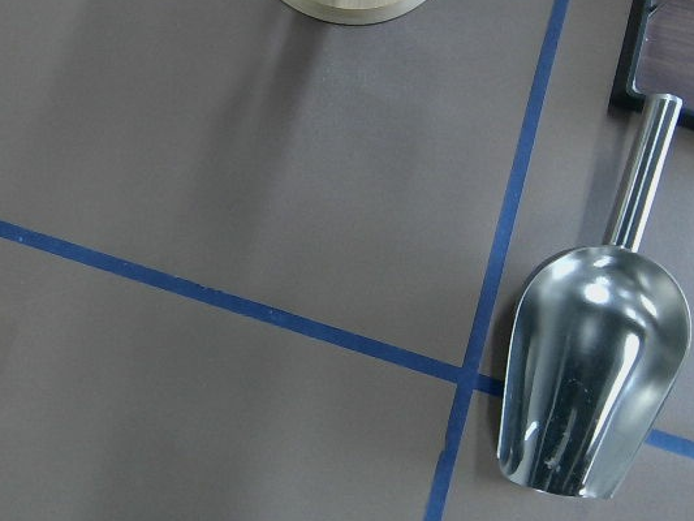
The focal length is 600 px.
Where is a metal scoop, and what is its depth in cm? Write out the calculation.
Pixel: (587, 379)
Endpoints: (567, 496), (650, 96)
Span in pixels = √((650 − 567)² + (496 − 96)²) = 409 px
Real span ≈ 23.2 cm
Depth = focal length × real span ÷ span in pixels = 600 × 23.2 ÷ 409 = 34.0 cm
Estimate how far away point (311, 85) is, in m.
0.397
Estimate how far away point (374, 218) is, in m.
0.380
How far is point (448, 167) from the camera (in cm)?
38.8
